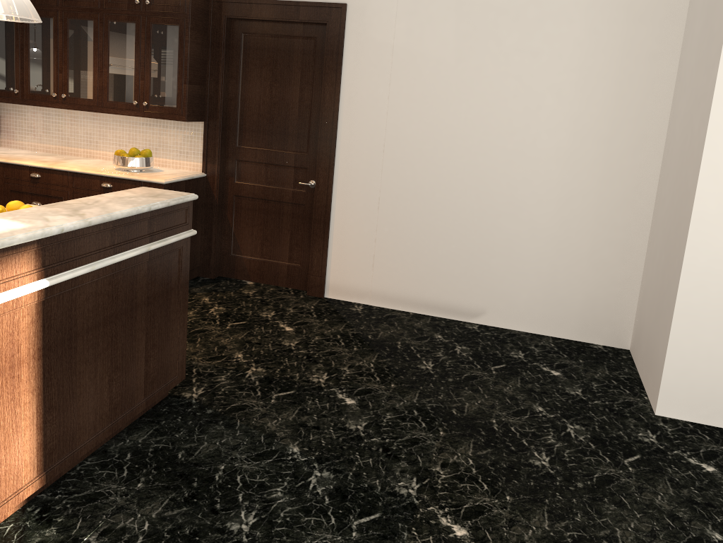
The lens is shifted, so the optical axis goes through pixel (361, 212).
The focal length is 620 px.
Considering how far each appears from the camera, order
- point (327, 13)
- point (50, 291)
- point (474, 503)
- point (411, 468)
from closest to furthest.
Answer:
point (50, 291) → point (474, 503) → point (411, 468) → point (327, 13)

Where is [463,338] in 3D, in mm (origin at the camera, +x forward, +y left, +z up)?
(4510, -738, -909)

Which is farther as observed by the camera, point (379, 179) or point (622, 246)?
point (379, 179)

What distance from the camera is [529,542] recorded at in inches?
95.5

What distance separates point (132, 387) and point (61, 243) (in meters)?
0.89

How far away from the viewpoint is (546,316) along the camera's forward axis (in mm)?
4690

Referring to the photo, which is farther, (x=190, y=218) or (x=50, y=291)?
(x=190, y=218)

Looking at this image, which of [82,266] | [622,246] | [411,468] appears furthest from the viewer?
[622,246]

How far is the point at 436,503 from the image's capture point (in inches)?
103

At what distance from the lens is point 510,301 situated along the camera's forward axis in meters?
4.75

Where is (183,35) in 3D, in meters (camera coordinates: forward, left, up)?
(4.81, 1.38, 1.36)

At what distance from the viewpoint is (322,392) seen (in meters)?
3.50

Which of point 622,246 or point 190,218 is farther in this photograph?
point 622,246

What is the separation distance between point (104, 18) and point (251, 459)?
3764 millimetres

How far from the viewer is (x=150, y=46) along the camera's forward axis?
16.1 ft

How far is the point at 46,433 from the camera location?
2355 mm

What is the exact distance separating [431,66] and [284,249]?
76.2 inches

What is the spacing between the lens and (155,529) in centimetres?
232

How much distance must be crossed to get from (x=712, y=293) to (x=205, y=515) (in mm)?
2807

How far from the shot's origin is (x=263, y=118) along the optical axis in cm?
516

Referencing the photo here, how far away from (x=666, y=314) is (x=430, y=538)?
6.76 ft

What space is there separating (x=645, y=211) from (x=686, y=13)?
52.8 inches

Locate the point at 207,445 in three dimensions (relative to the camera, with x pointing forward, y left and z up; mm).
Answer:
(2894, 713, -1078)
